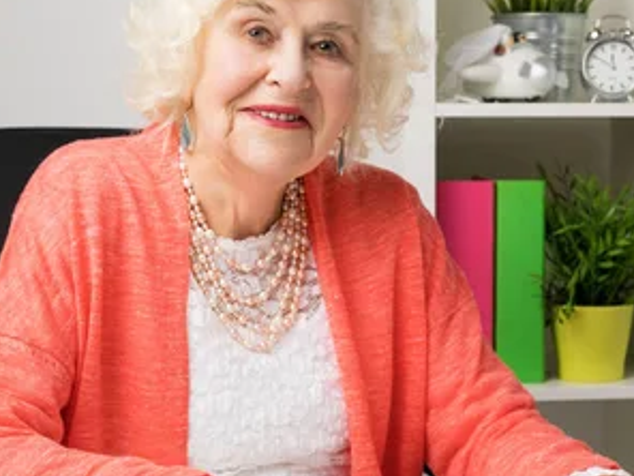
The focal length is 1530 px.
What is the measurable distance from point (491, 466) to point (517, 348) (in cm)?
94

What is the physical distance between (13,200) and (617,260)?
1027 mm

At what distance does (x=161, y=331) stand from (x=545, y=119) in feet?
4.30

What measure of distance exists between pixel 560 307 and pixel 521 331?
0.08 metres

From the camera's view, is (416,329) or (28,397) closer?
(28,397)

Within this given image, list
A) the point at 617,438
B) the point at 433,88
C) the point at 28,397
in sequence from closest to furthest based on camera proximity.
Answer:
the point at 28,397
the point at 433,88
the point at 617,438

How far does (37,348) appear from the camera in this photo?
5.36 ft

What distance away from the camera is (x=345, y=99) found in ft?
5.88

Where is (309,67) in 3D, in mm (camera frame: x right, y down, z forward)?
(-8, -195, 1763)

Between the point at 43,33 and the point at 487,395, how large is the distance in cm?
127

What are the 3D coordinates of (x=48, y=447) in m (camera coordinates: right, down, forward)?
(-0.25, 0.19, 1.45)

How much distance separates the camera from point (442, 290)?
192 cm

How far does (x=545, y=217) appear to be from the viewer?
258cm

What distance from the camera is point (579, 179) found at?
260 cm

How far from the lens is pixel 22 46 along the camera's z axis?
2729 millimetres

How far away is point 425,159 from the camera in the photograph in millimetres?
2453

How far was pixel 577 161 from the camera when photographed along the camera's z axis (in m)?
2.91

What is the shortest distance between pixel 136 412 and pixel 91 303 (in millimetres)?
137

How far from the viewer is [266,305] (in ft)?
6.00

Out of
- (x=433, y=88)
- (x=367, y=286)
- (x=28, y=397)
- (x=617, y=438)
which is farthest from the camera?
(x=617, y=438)

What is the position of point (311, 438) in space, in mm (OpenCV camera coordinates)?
(-6, 235, 1802)

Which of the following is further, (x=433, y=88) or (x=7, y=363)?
(x=433, y=88)
